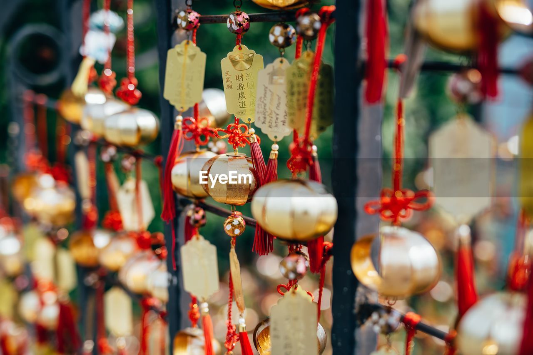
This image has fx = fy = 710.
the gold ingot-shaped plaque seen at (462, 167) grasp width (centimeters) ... 3.4
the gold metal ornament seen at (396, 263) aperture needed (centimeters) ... 5.4
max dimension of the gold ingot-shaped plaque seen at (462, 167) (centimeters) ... 6.0
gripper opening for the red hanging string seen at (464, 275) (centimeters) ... 1.0
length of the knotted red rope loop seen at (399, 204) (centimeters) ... 4.4
